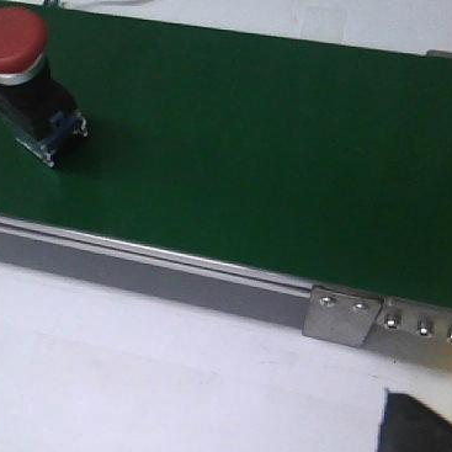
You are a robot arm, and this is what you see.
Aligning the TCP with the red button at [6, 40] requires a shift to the left.
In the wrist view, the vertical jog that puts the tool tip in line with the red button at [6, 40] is 3 inches up.
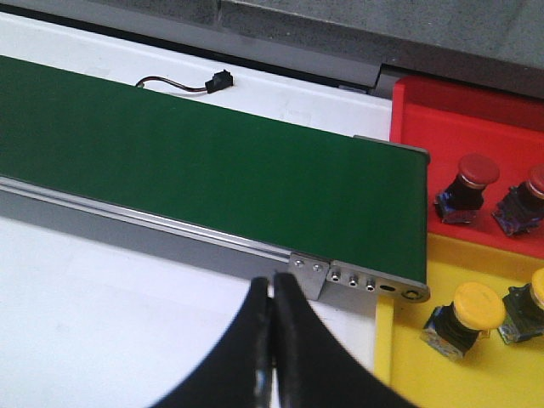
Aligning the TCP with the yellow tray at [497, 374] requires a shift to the right.
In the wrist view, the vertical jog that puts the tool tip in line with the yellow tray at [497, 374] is 8 inches down.
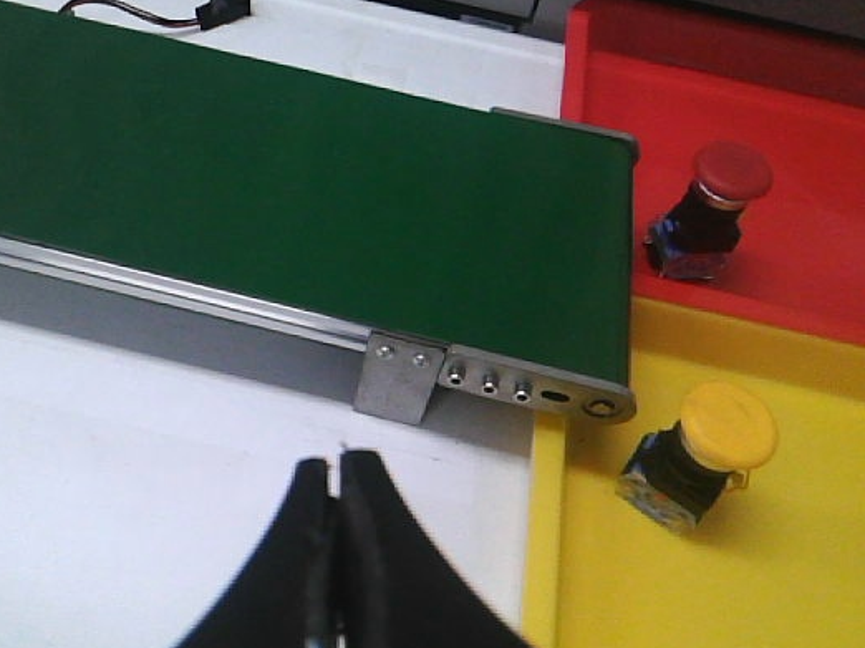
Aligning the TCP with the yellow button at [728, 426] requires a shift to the right.
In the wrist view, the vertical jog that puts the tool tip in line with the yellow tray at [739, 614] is 7 inches down.
